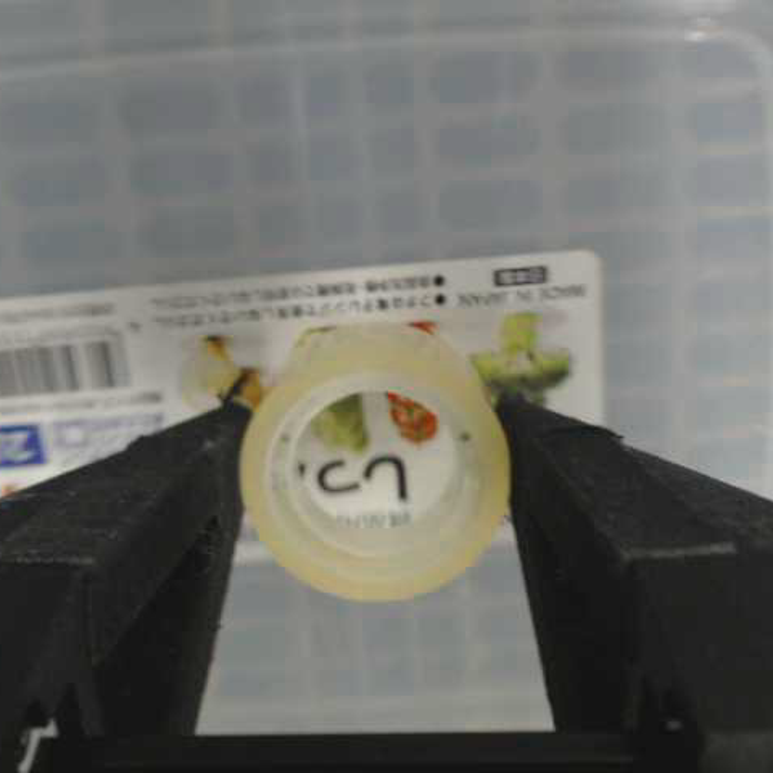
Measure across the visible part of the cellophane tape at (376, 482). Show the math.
Physical size: about 3.9 cm
Edges: (240, 462), (508, 462)
Size in pixels = 508 - 240 = 268 px
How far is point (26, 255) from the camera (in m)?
0.172
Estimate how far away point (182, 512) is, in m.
0.126
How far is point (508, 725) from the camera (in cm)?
19.8
